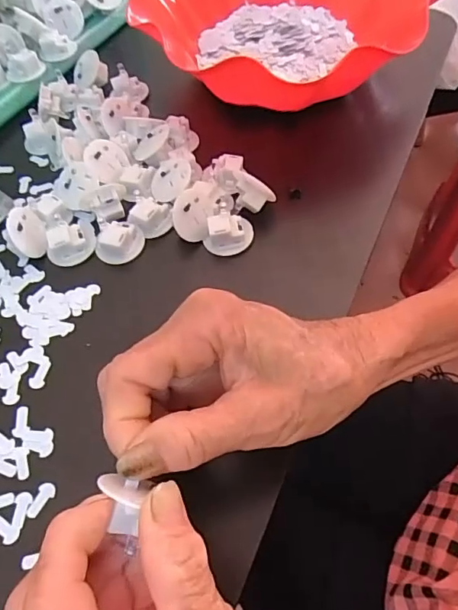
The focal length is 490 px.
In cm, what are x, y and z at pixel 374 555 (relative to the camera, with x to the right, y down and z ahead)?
(14.0, 24.2, 47.1)

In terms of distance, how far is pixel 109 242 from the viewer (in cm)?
30.6

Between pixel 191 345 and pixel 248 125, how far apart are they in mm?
251

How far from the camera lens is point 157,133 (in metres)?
0.356

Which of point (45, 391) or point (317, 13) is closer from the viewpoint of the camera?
point (45, 391)

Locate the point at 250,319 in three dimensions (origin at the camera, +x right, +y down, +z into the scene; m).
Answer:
(0.009, 0.006, 0.199)

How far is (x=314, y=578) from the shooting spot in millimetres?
470

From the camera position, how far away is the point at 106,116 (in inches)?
14.30

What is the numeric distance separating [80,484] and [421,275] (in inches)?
41.67

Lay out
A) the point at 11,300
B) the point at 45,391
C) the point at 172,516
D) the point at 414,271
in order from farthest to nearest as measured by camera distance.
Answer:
the point at 414,271 > the point at 11,300 > the point at 45,391 > the point at 172,516

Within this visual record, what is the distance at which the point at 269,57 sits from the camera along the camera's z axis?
1.345ft

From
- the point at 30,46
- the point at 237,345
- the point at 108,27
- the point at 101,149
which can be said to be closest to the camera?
the point at 237,345

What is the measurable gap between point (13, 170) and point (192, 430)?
0.938 ft

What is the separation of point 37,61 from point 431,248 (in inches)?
36.07

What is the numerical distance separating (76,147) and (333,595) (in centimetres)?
45.6

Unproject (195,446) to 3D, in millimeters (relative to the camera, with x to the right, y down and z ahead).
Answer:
(-12, 53, 181)

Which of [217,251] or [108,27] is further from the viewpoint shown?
[108,27]

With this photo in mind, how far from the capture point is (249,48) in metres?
0.423

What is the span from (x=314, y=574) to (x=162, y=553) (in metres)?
0.376

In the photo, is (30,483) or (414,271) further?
(414,271)

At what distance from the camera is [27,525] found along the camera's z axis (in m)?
0.231

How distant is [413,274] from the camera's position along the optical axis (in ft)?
3.845

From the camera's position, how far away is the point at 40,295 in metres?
0.303
